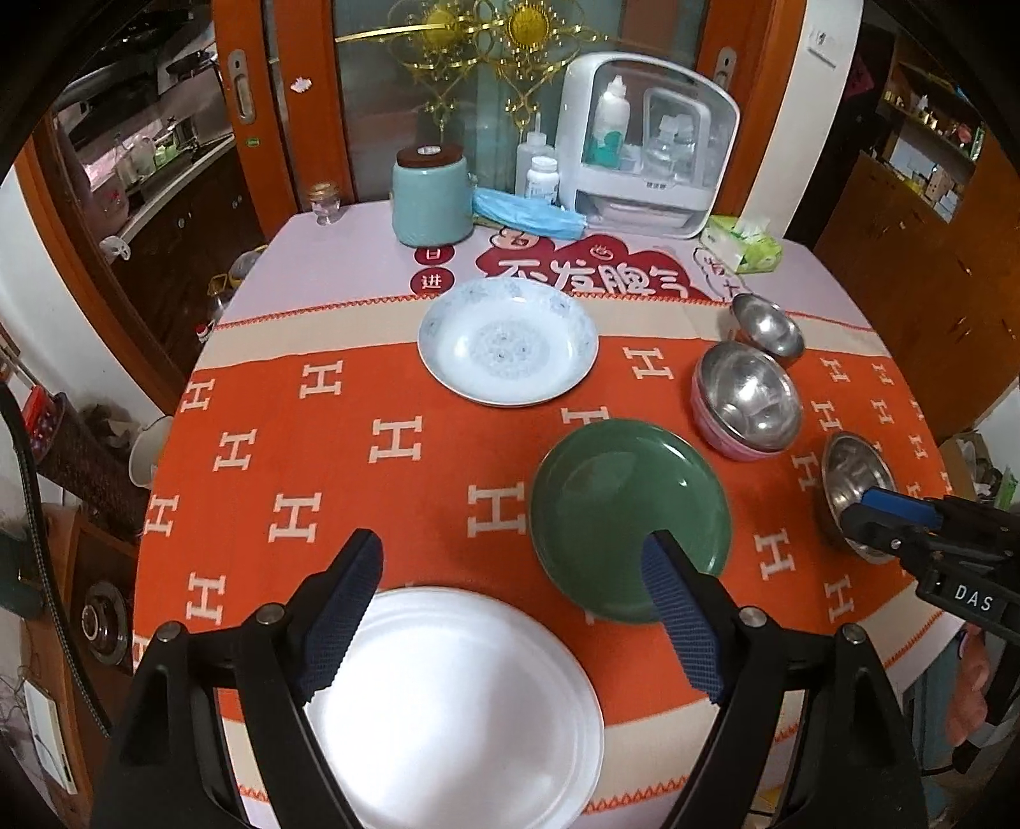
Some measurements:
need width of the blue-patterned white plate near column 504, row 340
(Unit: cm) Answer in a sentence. To fit around the blue-patterned white plate near column 504, row 340, the fingers should spread 17.7 cm.
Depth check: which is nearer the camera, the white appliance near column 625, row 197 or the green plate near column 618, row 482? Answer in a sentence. The white appliance near column 625, row 197 and the green plate near column 618, row 482 differ in depth, and the closer of them is the green plate.
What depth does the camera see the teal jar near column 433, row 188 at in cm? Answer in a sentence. As far as I can tell, the teal jar near column 433, row 188 is 42.1 cm from the camera.
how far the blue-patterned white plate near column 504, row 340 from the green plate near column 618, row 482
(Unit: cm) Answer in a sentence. The distance from the blue-patterned white plate near column 504, row 340 to the green plate near column 618, row 482 is 18.4 cm.
